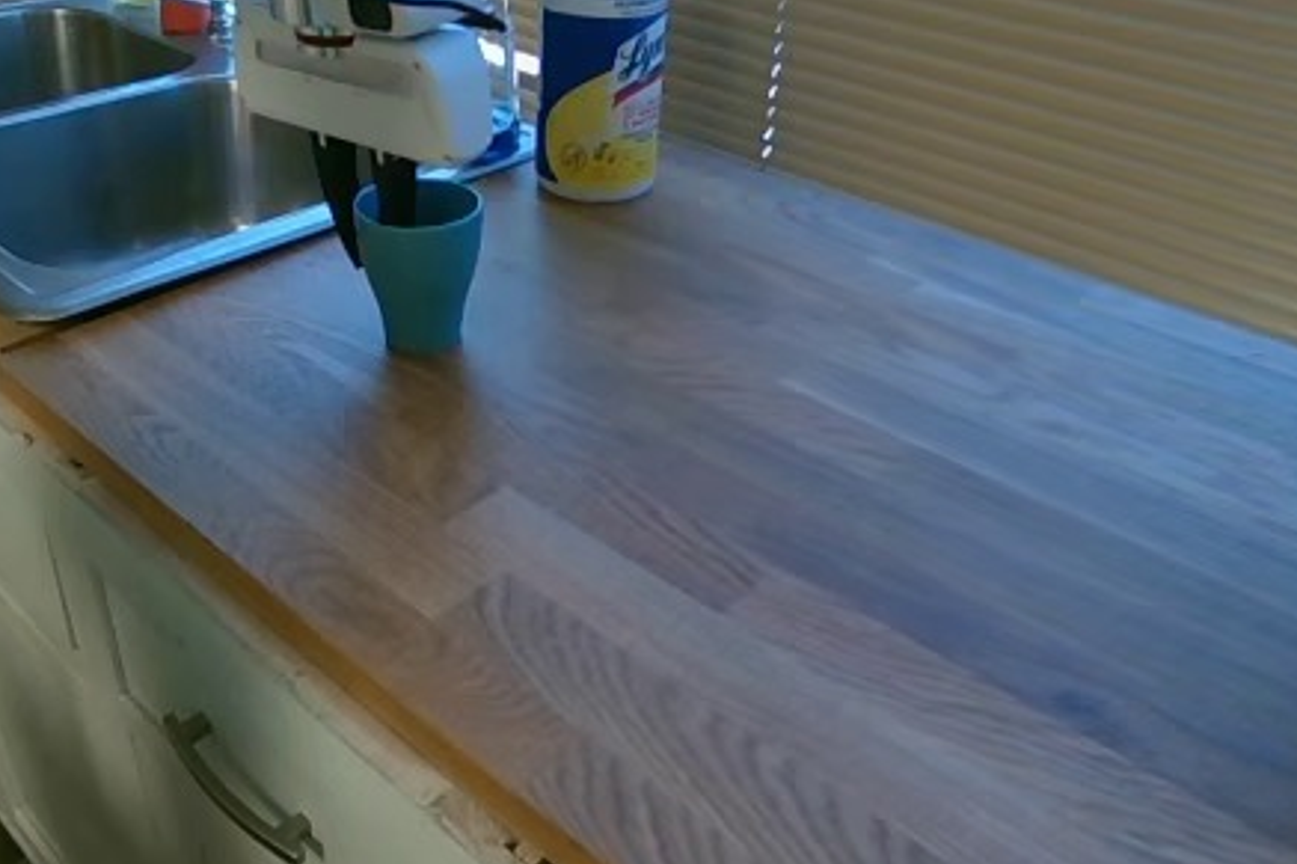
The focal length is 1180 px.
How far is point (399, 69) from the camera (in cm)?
67.1
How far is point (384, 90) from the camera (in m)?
0.68
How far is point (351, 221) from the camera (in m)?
0.78
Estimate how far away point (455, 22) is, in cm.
65.1
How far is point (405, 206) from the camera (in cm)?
74.4
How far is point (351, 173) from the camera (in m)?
0.77
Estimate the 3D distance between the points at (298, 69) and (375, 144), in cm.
6.8
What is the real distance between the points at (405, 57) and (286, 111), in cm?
13.6
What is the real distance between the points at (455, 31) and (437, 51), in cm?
2.3
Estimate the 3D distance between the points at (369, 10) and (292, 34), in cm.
9.6
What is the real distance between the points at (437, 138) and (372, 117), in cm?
5.5
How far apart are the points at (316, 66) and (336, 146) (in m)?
0.05
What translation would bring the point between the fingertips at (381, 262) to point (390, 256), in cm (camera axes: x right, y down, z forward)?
0.9, -0.1, -2.8
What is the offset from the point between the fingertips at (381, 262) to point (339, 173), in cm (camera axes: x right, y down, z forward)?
-2.3, -5.5, -3.1
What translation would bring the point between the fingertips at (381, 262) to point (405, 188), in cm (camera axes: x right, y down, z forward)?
2.1, -4.2, -5.4
